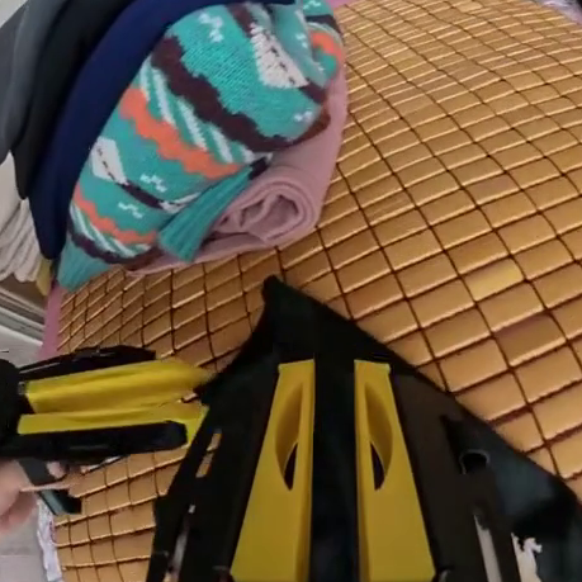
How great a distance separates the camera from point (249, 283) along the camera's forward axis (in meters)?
0.329

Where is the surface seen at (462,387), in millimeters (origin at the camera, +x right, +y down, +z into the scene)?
(107, 58, 199)

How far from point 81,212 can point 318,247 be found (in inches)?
8.05

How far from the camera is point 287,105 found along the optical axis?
0.707 ft

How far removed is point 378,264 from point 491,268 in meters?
0.085

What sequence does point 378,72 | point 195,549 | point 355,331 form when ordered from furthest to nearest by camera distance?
point 378,72, point 355,331, point 195,549

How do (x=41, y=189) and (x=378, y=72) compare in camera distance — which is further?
(x=378, y=72)

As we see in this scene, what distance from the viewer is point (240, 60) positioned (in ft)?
0.610

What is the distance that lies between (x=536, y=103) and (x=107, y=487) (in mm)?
593

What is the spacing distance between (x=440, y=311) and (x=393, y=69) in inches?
13.83

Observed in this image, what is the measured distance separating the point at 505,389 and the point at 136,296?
393mm

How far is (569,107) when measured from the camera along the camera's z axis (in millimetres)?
265

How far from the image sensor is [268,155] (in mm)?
293

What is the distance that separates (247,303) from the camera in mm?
317

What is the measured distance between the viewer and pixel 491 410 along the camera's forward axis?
0.603ft

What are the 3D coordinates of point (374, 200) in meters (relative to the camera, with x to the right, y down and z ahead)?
(0.072, -0.081, 0.307)

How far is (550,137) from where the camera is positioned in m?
0.257

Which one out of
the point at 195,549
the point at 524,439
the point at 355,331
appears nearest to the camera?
the point at 195,549

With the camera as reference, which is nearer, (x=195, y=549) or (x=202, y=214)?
(x=195, y=549)

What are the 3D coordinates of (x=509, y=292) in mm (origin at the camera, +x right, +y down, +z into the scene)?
(147, -4, 214)

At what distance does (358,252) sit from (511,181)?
14.2 centimetres

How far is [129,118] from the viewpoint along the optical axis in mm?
218

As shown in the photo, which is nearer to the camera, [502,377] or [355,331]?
[502,377]
